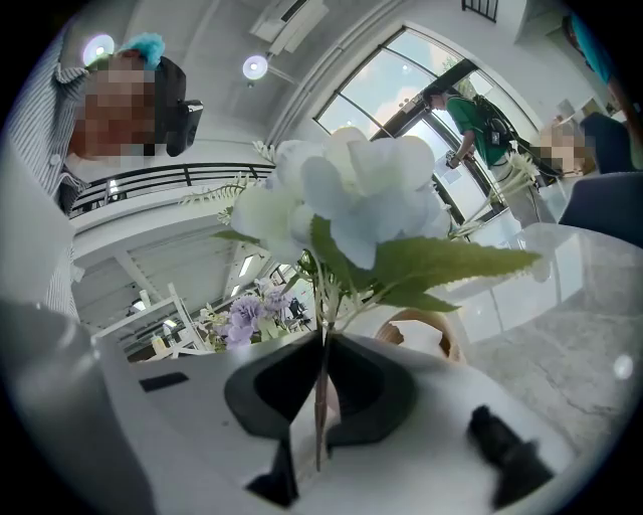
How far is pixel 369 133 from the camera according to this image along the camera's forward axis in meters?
2.482

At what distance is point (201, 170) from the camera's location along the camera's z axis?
1.889 m

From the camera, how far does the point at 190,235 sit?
184.4 centimetres

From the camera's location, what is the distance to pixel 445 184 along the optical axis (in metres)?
2.132

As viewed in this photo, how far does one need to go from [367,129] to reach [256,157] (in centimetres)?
248.2

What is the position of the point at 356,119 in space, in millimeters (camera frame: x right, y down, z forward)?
(655, -2870, 2508)

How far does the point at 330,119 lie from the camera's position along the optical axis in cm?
281.3

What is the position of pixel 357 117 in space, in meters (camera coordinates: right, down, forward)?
(0.675, -2.906, 2.481)

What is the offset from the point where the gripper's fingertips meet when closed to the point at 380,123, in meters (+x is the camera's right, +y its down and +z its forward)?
(1.079, -2.627, 2.177)

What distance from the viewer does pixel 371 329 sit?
1.576 ft

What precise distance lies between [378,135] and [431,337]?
3.427 m

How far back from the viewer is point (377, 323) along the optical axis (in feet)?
1.606

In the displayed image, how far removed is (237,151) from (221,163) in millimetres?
831

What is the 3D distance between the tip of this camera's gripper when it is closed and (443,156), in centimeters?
330.5

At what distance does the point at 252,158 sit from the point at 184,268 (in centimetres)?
270.4

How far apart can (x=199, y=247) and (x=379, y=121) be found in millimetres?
4083

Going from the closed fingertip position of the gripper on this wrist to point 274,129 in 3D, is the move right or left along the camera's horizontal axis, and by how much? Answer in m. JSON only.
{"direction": "left", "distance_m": 1.224}

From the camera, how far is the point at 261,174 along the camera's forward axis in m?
2.675

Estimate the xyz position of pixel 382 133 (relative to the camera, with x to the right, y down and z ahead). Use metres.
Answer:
(1.103, -2.362, 2.345)

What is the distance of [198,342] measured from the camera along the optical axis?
3.292 ft

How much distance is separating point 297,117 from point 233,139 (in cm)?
170.7

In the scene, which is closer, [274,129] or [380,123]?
[380,123]
